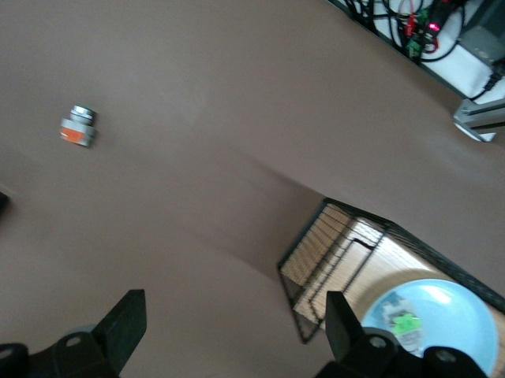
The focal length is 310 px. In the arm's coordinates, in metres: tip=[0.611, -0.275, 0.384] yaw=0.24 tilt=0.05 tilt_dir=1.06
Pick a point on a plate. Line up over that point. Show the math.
Plate: pixel (428, 313)
Where the gripper would land: (242, 216)
Error right in the image ≈ 0.240 m
Error up in the image ≈ -0.109 m
Image right, in the arm's axes = (cos(yaw), sin(yaw)) = (cos(0.24), sin(0.24)) = (0.971, 0.238)
Image up, in the arm's axes = (-sin(yaw), cos(yaw)) = (-0.238, 0.971)
Move = error right × image right + error up × image up = 0.240 × (0.971, 0.238) + (-0.109) × (-0.238, 0.971) = (0.259, -0.049) m
New position = tip + move = (0.611, -0.275) + (0.259, -0.049) = (0.870, -0.324) m
Distance to move = √(0.259² + (-0.049)²) = 0.264 m
Lined up already (within 0.02 m)? 0.264 ≥ 0.02, so no
